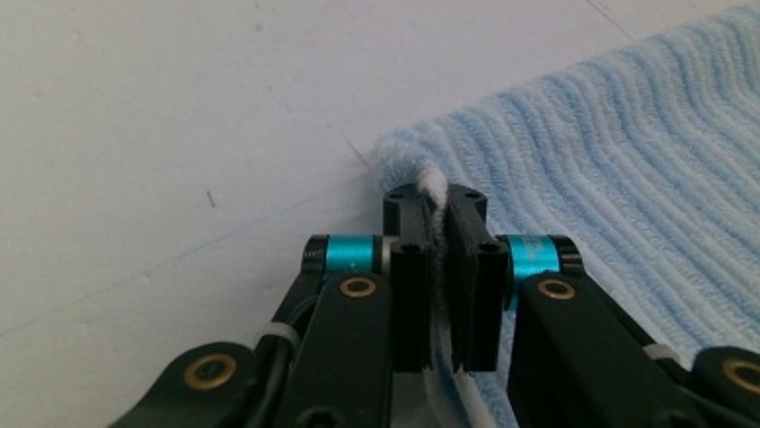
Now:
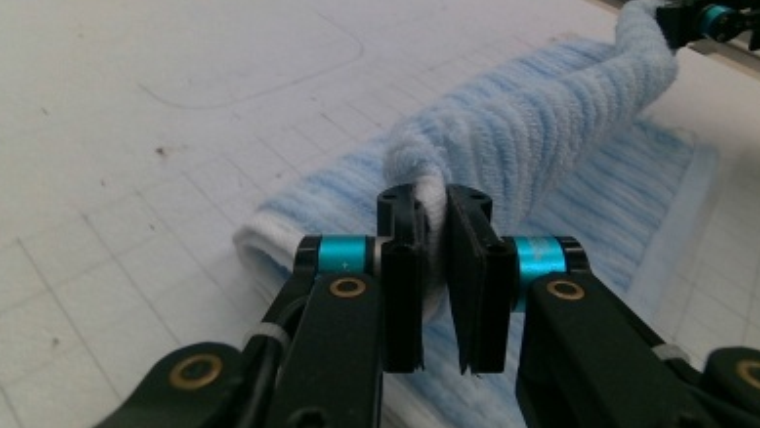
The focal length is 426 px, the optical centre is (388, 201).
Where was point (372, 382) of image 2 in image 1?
on the gripper
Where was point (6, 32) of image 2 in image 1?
[159, 16]
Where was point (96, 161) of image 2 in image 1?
hidden
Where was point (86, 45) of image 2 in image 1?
[265, 49]
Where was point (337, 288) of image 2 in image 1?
on the gripper
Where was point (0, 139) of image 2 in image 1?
[145, 263]
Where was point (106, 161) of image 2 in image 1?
hidden
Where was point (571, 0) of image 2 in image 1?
out of view
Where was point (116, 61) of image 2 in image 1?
[308, 85]
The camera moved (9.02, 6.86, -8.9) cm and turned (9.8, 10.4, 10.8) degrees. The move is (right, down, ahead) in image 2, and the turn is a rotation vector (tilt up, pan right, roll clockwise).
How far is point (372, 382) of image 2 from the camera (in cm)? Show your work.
Match in image 1: it moves with the camera, so can't triangulate
Estimated depth: about 5.0 cm
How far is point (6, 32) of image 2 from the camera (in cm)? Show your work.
Match in image 1: (159, 16)
Lens distortion: small
Without the rotation = (159, 16) rotated by (-9.8, -10.4, -10.8) degrees = (36, 135)
Disparity in y = 135 - 32 = 103 px
Pixels from centre = 135 - 201 = -66 px
Depth = (focal length * move down - pixels from centre * move ahead) / disparity = (426 * 6.86 - (-66) * (-8.9)) / 103 = (2922.36 - 587.4) / 103 = 2334.96 / 103 = 22.7 cm
